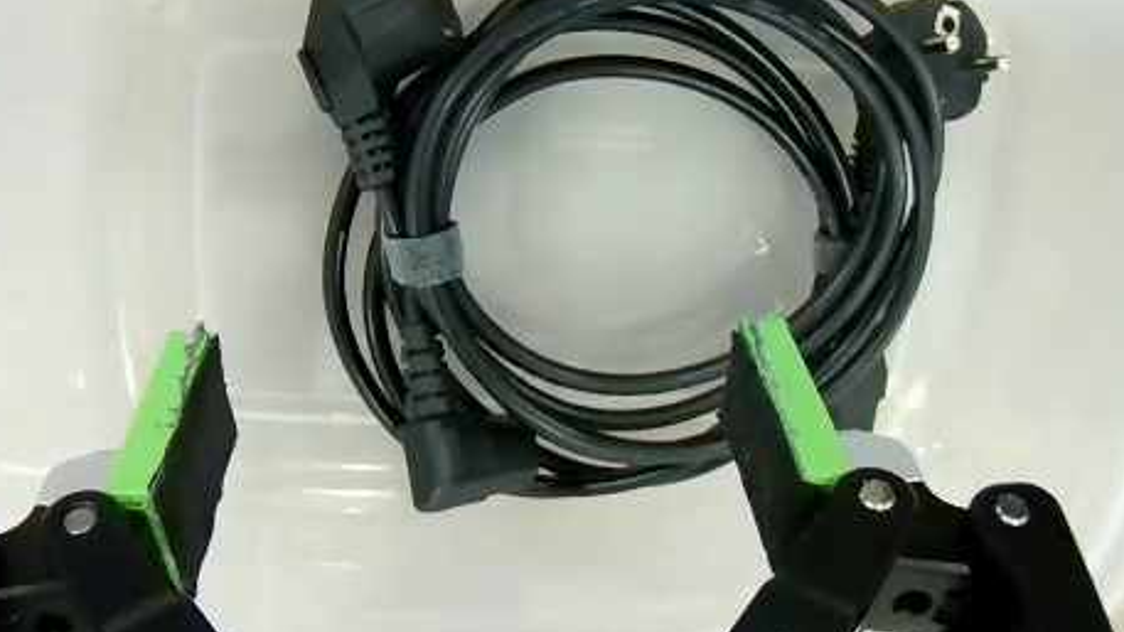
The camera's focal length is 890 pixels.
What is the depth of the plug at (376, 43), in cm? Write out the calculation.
Actual size ≈ 3.3 cm
Edges: (310, 9), (423, 68)
Size in pixels = sqrt((423 - 310)^2 + (68 - 9)^2) = 127 px
Depth = focal length * actual size / size in pixels = 890 * 3.3 / 127 = 23.1 cm
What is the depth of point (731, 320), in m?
0.278
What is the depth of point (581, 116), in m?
0.257
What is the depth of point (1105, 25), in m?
0.214
